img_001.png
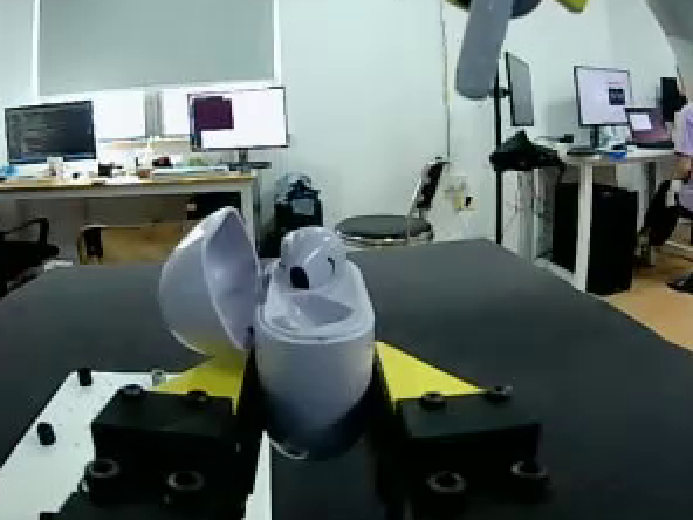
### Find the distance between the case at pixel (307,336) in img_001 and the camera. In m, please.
0.09 m

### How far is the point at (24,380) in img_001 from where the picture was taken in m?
0.33 m

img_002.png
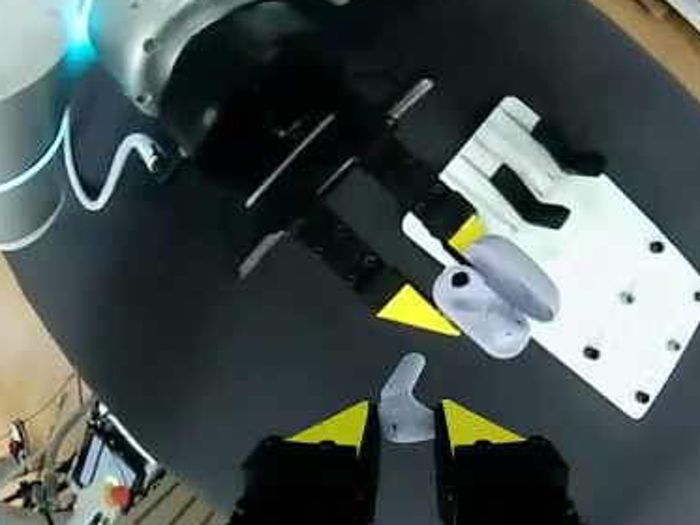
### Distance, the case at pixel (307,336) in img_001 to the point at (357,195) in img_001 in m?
2.75 m

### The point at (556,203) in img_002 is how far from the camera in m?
0.30 m

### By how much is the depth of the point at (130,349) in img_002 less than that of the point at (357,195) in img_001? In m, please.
2.48 m

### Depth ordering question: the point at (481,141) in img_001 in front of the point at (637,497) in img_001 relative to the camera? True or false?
False

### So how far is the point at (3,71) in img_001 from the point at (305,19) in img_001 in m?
1.97 m

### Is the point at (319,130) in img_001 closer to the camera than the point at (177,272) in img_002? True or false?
False

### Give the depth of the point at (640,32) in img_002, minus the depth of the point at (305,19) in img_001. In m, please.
-1.54 m

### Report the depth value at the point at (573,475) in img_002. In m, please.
0.29 m

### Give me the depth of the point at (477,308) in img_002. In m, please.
0.16 m

